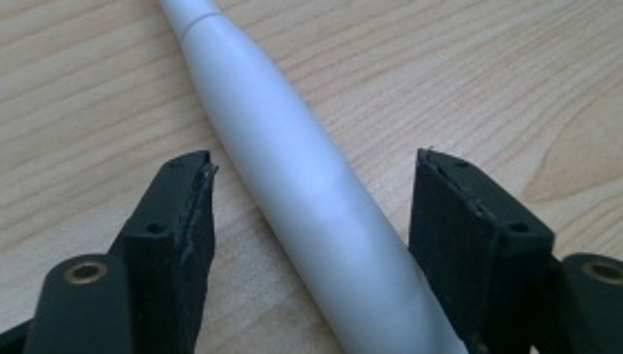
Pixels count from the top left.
Prompt: what is distance of the point at <202, 251> to the camera
Reply in plain English.
Response: Somewhere near 3.4 in.

Prompt: If you measured from the camera, would the point at <259, 32> or the point at <416, 290> be closer? Reply in plain English.
Response: The point at <416, 290>, by the look of it.

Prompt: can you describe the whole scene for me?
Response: a smooth, white, rounded object that looks like a handle lies diagonally on a light wooden surface. two black gripper fingers are at the bottom of the view, one on each side of it.

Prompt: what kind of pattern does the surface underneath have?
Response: light wood grain lines

Prompt: Between the handle at pixel <281, 151> and the point at <537, 246>, what's closest to the camera? Reply in plain English.
Response: the point at <537, 246>

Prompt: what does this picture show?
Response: a long white handle-like object lying on a light wood surface between two black gripper fingers.

